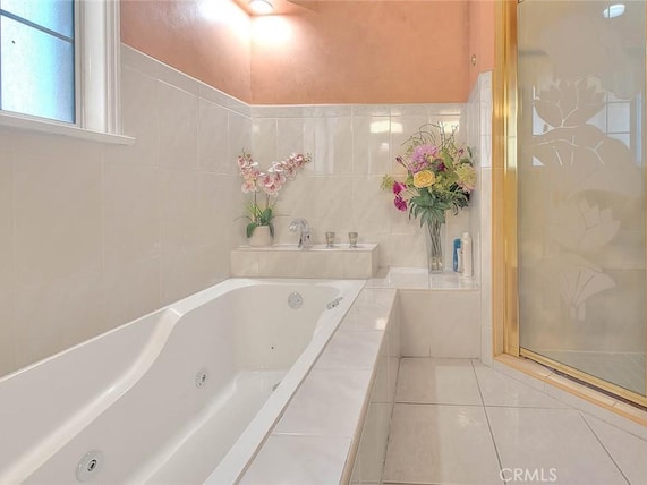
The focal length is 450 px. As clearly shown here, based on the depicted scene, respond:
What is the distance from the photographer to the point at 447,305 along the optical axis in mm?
2389

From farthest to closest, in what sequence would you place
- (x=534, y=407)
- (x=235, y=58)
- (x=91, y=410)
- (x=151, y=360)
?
(x=235, y=58)
(x=534, y=407)
(x=151, y=360)
(x=91, y=410)

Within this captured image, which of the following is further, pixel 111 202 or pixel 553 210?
pixel 553 210

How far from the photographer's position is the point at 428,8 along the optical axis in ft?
9.58

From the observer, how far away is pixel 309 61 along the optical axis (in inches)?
120

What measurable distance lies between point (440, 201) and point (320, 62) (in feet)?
4.03

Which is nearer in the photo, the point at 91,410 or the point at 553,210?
the point at 91,410

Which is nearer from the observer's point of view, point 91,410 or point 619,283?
point 91,410

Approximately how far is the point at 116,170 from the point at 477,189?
70.3 inches

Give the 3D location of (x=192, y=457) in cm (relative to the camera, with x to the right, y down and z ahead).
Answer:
(-43, 71, 150)

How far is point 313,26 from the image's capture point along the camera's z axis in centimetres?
302

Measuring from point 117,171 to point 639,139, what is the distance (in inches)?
75.5

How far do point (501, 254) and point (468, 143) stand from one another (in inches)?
34.9

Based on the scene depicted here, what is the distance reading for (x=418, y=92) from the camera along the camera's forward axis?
9.72 ft

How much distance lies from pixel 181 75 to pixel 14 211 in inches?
45.6

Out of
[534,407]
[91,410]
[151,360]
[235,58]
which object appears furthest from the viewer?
[235,58]

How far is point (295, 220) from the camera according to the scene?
110 inches

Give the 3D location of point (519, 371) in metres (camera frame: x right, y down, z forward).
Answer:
(0.90, 0.59, 2.09)

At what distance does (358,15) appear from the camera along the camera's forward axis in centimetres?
298

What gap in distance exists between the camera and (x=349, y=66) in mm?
3006

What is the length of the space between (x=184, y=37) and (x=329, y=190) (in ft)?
4.20

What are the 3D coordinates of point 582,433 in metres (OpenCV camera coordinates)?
(0.92, 0.68, 1.62)

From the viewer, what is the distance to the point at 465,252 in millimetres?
2675
